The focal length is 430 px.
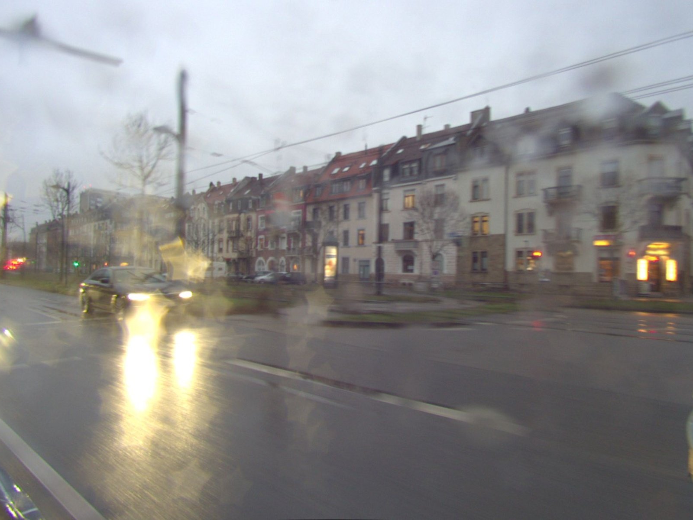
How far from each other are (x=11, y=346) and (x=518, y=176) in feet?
131

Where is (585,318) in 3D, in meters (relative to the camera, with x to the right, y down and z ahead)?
(6.66, 1.60, 12.21)

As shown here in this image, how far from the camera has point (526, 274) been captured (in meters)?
37.0

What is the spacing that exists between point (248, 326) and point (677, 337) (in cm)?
914

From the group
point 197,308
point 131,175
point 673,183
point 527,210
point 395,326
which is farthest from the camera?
point 527,210

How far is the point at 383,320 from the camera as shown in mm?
10436

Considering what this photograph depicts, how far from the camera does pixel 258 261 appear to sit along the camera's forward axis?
67272 millimetres

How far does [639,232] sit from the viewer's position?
33.4 meters

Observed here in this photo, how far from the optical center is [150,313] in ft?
37.6

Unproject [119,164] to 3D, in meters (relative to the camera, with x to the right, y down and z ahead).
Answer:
(-9.80, -4.02, 18.38)

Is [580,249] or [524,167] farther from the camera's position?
[524,167]

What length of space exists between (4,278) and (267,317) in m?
42.7

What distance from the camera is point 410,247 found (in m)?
46.5

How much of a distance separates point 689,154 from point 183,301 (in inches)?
1683

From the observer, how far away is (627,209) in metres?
33.9

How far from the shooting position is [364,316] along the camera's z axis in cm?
1086

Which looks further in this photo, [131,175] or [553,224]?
[553,224]

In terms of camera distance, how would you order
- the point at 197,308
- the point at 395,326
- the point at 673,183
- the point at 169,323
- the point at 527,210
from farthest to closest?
the point at 527,210 → the point at 673,183 → the point at 197,308 → the point at 169,323 → the point at 395,326

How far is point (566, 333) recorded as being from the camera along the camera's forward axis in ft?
30.2

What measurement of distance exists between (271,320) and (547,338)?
6554 millimetres

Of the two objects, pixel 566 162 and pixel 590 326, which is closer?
pixel 590 326

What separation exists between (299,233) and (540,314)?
25.4 feet

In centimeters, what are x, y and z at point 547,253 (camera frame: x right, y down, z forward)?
(1723, -56, 3758)
